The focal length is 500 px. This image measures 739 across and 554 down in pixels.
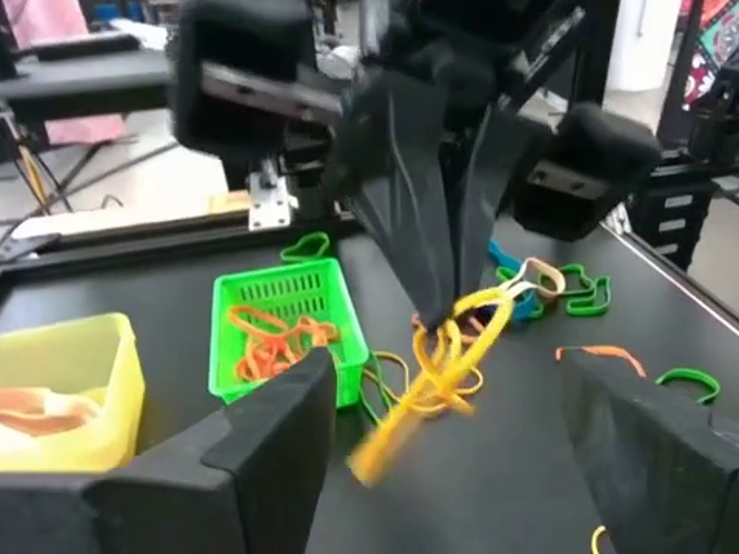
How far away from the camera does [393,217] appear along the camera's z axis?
166 millimetres

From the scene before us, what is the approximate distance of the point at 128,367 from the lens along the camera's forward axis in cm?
38.5

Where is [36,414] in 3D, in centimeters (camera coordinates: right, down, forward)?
(-25.0, 10.4, 39.0)

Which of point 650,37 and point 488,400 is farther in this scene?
point 650,37

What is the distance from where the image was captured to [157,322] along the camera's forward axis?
51.6 centimetres

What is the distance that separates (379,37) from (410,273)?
92 mm

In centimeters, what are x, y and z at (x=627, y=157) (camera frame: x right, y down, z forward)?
(10.4, -4.8, 19.4)

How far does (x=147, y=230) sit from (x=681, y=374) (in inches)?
24.58

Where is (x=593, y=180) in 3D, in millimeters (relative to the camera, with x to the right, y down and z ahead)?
(96, -41, 206)

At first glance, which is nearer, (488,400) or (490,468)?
(490,468)

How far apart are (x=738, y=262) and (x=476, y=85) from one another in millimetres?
2303

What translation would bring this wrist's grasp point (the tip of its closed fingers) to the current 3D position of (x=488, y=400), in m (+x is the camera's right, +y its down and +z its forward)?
(0.078, 0.079, 0.283)

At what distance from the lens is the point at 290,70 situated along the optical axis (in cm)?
17.5

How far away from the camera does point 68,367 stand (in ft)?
1.377

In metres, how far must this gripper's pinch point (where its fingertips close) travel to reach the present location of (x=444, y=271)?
0.046

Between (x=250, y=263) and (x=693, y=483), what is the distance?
0.565m

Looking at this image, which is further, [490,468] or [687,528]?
[490,468]

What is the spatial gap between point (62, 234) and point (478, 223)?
66.3 centimetres

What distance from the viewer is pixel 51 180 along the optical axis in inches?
41.59

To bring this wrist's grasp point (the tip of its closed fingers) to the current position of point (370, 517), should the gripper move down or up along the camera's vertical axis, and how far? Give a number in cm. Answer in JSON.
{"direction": "down", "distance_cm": 13.5}

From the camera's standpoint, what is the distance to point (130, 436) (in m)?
0.371

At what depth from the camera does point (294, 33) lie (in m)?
0.164

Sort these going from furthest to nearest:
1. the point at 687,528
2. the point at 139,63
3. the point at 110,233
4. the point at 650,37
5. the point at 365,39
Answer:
1. the point at 650,37
2. the point at 139,63
3. the point at 110,233
4. the point at 365,39
5. the point at 687,528

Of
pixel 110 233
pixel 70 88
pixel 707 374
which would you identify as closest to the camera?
pixel 707 374

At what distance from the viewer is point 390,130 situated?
16.3 cm

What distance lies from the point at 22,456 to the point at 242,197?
0.478 metres

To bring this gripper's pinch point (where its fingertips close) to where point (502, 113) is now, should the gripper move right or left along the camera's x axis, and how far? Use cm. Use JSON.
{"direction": "right", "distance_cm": 2.8}
